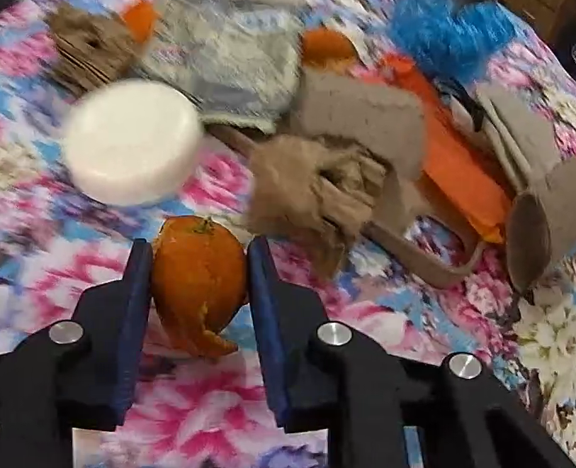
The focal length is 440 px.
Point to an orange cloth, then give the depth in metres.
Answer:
[461, 154], 0.228 metres

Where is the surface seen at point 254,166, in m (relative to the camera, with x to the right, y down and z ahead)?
(-0.012, -0.025, 0.162)

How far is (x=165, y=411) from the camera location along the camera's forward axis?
0.114 meters

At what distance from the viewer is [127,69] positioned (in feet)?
0.640

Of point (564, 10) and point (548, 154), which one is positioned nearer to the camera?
point (548, 154)

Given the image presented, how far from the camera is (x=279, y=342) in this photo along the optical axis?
8.4 centimetres

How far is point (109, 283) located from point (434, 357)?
4.71 inches

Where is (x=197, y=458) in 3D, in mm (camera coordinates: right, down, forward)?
(-23, 68, 118)

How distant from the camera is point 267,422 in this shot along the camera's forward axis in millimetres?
121

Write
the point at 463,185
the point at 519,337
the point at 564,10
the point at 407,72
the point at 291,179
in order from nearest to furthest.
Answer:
the point at 291,179 → the point at 519,337 → the point at 463,185 → the point at 407,72 → the point at 564,10

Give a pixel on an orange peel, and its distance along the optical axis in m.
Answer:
(199, 282), 0.106 m

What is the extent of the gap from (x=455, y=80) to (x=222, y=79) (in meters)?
0.157

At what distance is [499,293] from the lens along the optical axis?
0.185 m

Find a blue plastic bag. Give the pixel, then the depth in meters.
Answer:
(454, 30), 0.257 meters

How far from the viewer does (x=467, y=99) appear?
24.0 centimetres

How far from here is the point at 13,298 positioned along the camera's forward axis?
12.7 cm

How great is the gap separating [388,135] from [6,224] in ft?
0.514

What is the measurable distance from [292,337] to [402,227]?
121 millimetres

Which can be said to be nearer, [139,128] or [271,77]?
[139,128]

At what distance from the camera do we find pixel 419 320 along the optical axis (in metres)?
0.167

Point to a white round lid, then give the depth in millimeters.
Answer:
(133,142), 162 millimeters

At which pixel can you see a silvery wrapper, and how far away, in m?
(227, 55), 0.222 m
